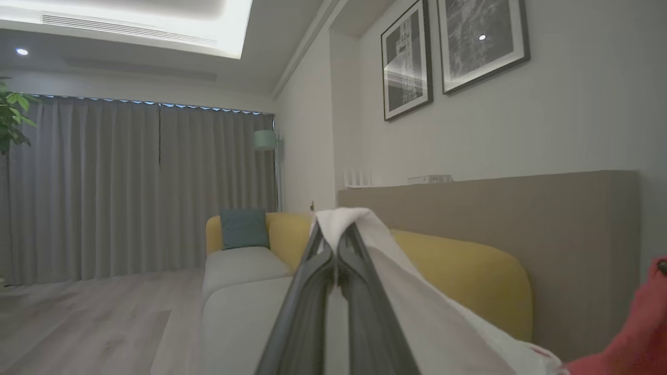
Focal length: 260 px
distance camera to the spot at (361,264) (cm) = 8
lens-to-spot at (366,144) distance (cm) = 206
the spot at (54,246) z distance from camera (cm) = 265
spatial distance the spot at (361,264) to the spot at (489,49) (cm) = 141
the spot at (69,253) depth value (cm) = 271
